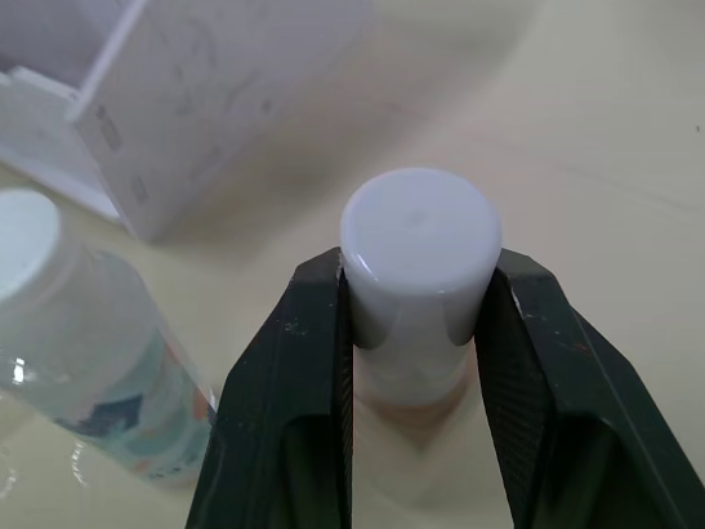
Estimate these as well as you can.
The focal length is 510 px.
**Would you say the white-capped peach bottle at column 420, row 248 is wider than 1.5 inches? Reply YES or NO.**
NO

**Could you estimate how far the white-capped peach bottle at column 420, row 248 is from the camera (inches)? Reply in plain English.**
It's roughly 3.0 inches from the lens.

